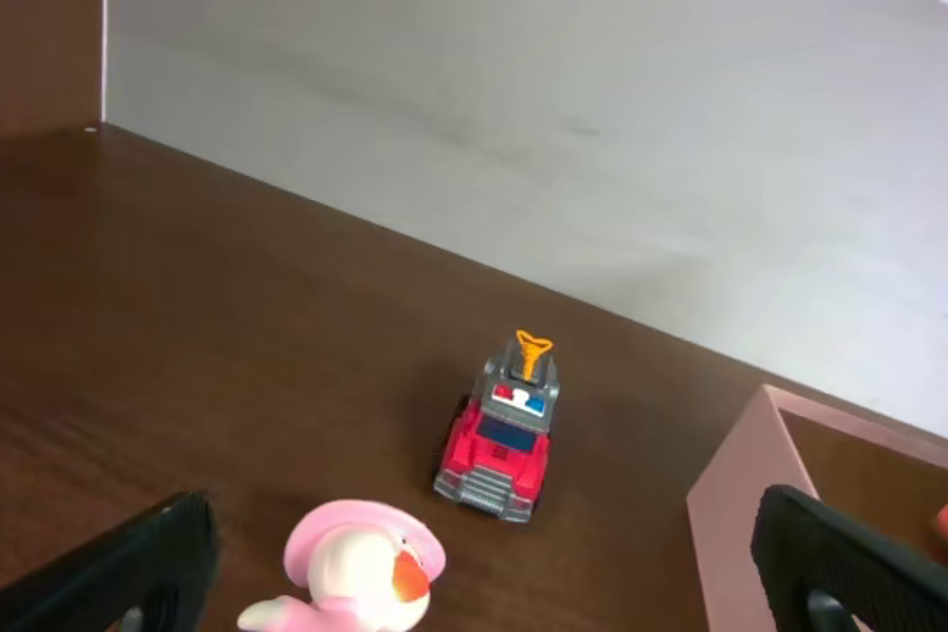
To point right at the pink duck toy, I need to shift 47 millimetres left and 108 millimetres down.
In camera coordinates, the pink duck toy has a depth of 221 millimetres.
